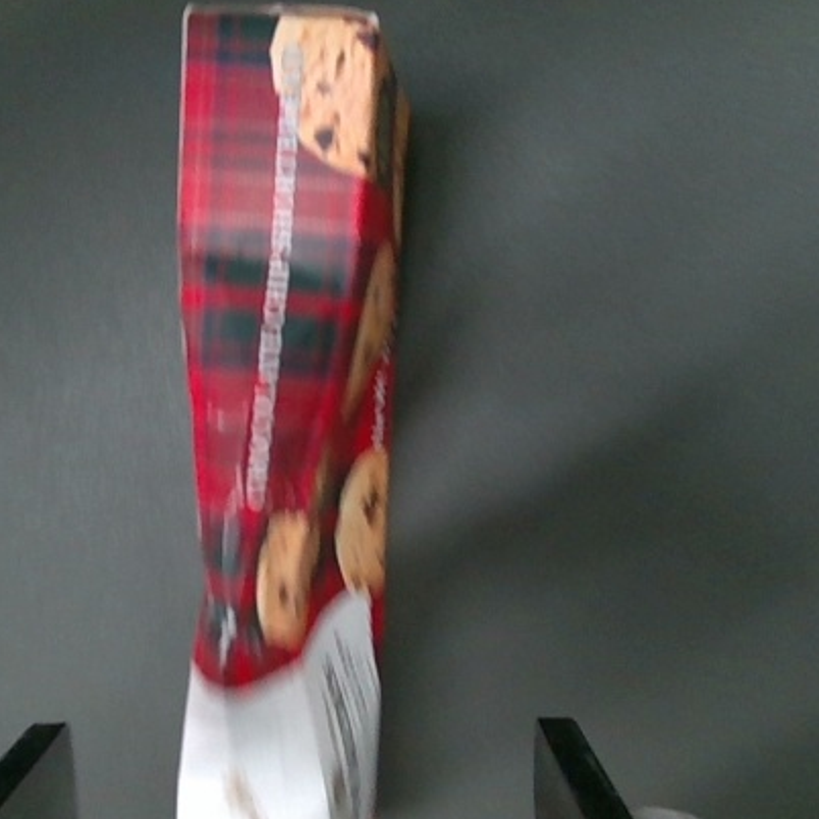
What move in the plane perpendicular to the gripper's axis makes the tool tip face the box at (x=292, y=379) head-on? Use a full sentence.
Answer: The alignment correction needed for the box at (x=292, y=379) in the gripper frame is 2 mm left and 70 mm up.
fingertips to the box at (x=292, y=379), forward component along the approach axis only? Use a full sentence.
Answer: Measured along the approach axis, the fingertips are short of the box at (x=292, y=379) by 20 mm.
